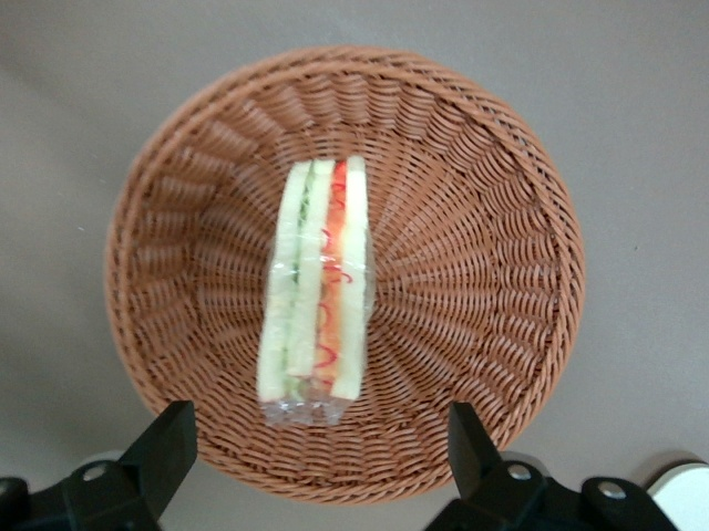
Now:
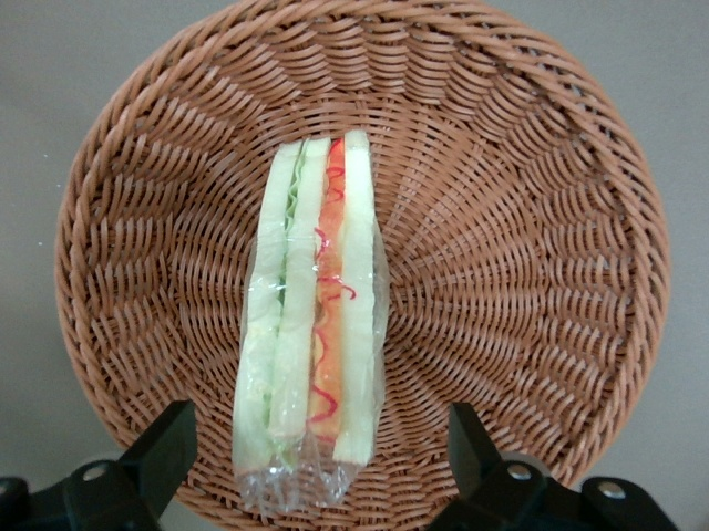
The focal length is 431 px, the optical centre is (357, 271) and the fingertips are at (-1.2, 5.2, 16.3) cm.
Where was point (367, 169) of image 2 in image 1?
[363, 187]
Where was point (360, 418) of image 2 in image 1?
[352, 367]
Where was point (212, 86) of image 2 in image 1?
[246, 114]
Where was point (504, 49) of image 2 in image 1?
[470, 107]
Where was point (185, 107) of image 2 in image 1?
[223, 128]
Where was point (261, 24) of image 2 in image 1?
[292, 74]
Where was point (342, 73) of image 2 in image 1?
[347, 111]
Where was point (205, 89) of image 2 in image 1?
[241, 115]
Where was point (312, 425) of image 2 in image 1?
[317, 370]
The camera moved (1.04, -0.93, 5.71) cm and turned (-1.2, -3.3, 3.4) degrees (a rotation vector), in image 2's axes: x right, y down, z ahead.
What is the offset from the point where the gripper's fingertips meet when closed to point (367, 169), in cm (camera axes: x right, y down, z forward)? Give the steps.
Same point in image 1: (363, 187)
Lens distortion: small
Corrected for the turn = (363, 187) rotated by (1.2, 3.3, -3.4) degrees = (383, 176)
Parallax in x = 383 − 367 = 16 px
Pixels from centre = 383 − 357 = 26 px
Depth = (focal length × move right − pixels from centre × move ahead) / parallax = (431 × 1.04 − 26 × 5.71) / 16 = (448.24 − 148.46) / 16 = 299.78 / 16 = 18.7 cm
Right of the camera = (x − centre x) × depth / focal length = (367 − 357) × 18.7 / 431 = 0.4 cm
Down from the camera = (y − centre y) × depth / focal length = (169 − 271) × 18.7 / 431 = -4.4 cm
From the fingertips = (right, down, depth) − fingertips = (0.4, -4.4, 18.7) − (-1.2, 5.2, 16.3) = (1.6, -9.6, 2.4) cm
Between the fingers? no
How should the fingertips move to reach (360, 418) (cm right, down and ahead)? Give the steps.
Same point in image 1: (352, 367)
Lens distortion: small
Corrected for the turn = (352, 367) rotated by (1.2, 3.3, -3.4) degrees = (382, 357)
Parallax in y = 357 − 418 = -61 px
Pixels from centre = 357 − 271 = 86 px
Depth = (focal length × move down − pixels from centre × move ahead) / parallax = (431 × (-0.93) − 86 × 5.71) / (-61) = (-400.83 − 491.06) / (-61) = -891.89 / (-61) = 14.6 cm
Right of the camera = (x − centre x) × depth / focal length = (360 − 357) × 14.6 / 431 = 0.1 cm
Down from the camera = (y − centre y) × depth / focal length = (418 − 271) × 14.6 / 431 = 5.0 cm
From the fingertips = (right, down, depth) − fingertips = (0.1, 5.0, 14.6) − (-1.2, 5.2, 16.3) = (1.3, -0.2, -1.7) cm
Between the fingers? yes
